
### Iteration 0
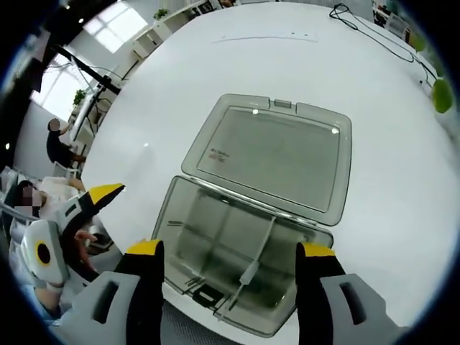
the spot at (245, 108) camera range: 17.0 cm.
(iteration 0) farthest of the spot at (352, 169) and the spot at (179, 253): The spot at (179, 253).
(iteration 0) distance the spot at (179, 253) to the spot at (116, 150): 31.6 cm.

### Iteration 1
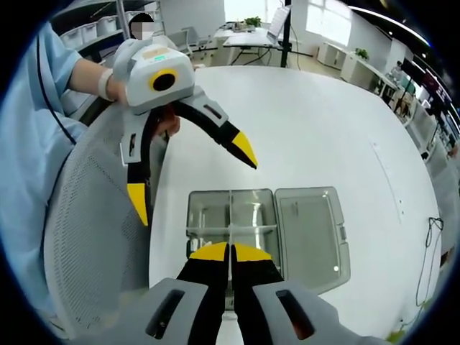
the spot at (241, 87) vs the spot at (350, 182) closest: The spot at (350, 182).
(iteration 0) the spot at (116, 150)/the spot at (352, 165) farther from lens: The spot at (116, 150).
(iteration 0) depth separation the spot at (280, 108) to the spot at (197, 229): 2.4 cm.
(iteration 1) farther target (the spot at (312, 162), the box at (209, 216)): The spot at (312, 162).
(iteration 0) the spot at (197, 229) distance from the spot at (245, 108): 16.0 cm.
